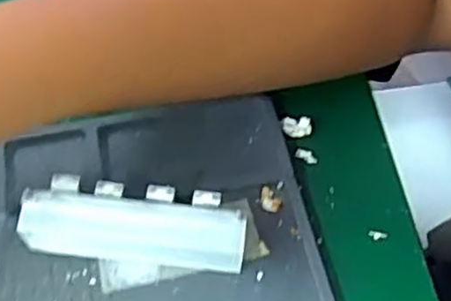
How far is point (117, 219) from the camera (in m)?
0.28
